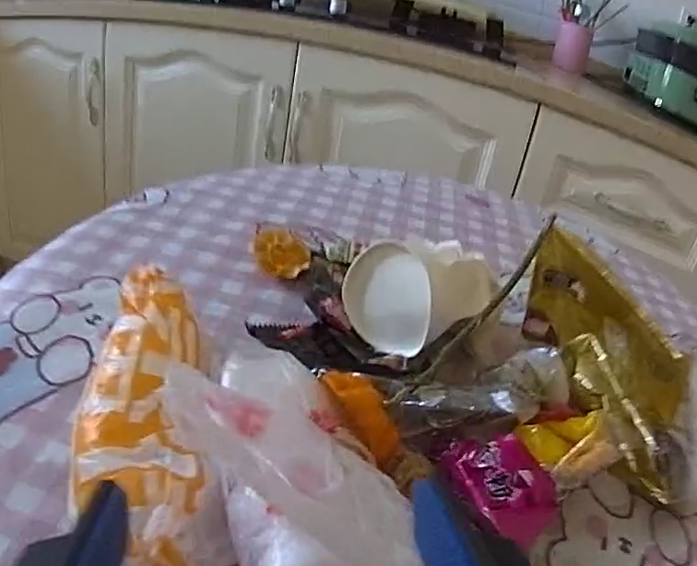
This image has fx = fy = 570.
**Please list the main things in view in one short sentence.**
A checked tablecloth holds wrappers, plastic bags, pale containers and a thin stem, with kitchen cabinets behind.

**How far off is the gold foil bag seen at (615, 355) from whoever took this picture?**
Approximately 23.6cm

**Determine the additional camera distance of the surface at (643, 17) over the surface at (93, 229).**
Approximately 83.0cm

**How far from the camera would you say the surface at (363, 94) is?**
Approximately 91.5cm

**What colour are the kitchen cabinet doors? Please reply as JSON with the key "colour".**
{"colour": "cream"}

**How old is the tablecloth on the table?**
The age of the tablecloth cannot be determined from the photo.

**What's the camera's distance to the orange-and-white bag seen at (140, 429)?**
Approximately 17.0cm

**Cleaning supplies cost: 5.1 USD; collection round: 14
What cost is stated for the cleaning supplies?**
5.1 USD

